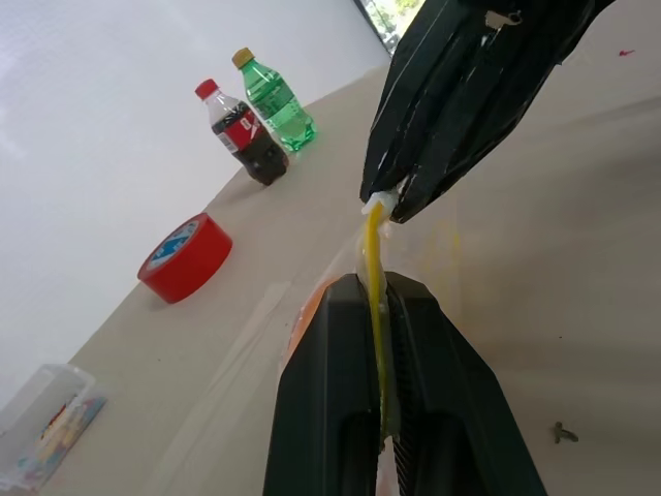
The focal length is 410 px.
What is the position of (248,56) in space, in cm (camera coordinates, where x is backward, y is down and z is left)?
(-53.9, -26.1, 11.0)

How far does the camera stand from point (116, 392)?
1.220 ft

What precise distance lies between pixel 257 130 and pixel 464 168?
18.09 inches

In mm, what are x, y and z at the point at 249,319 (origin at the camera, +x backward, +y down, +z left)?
(-320, 55, 64)

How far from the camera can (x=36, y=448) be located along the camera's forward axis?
0.34m

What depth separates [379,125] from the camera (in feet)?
0.33

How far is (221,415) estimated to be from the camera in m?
0.25

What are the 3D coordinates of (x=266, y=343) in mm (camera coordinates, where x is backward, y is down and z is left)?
(-279, 64, 44)

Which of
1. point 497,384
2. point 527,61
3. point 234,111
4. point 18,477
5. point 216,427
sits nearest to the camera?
point 497,384

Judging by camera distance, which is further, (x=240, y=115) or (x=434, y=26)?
(x=240, y=115)

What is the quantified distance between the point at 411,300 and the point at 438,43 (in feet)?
0.19

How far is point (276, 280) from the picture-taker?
34.1 centimetres

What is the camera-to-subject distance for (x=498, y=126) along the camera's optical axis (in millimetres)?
96

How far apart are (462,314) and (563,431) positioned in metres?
0.07

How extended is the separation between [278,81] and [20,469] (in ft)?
1.65

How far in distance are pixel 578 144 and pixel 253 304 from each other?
0.25 meters

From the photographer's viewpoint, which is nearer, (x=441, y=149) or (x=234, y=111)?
(x=441, y=149)

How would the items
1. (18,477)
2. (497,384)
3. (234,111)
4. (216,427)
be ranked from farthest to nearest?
(234,111), (18,477), (216,427), (497,384)

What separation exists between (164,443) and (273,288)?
13.4cm

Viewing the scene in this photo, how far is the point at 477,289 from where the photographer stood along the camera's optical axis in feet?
0.62

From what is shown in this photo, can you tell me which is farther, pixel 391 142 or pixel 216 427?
pixel 216 427

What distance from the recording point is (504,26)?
88mm

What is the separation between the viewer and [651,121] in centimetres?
19.6
